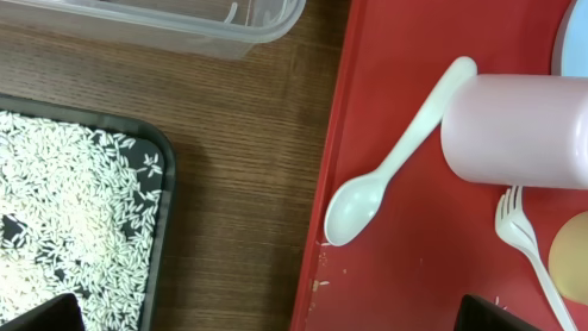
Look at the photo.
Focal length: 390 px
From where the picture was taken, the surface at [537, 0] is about 0.29 meters away.
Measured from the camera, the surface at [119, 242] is 0.23 meters away.
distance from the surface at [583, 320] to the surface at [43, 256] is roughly 0.41 meters
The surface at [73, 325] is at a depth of 0.09 meters.
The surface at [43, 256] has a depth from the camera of 0.22 meters.
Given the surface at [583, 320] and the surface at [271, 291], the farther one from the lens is the surface at [583, 320].
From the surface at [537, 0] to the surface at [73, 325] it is 0.35 meters.
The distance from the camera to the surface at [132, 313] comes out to 0.24 meters.
